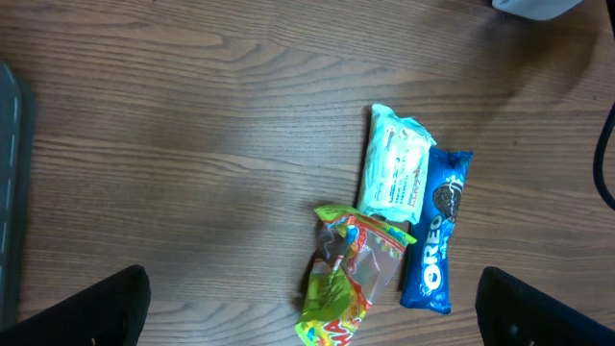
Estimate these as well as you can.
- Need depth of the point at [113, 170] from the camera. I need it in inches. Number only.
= 12.3
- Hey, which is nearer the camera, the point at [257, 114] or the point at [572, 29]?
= point at [257, 114]
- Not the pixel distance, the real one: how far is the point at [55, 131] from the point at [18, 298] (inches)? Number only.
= 6.6
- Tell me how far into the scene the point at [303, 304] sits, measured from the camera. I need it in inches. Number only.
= 14.1
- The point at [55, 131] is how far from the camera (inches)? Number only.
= 11.8
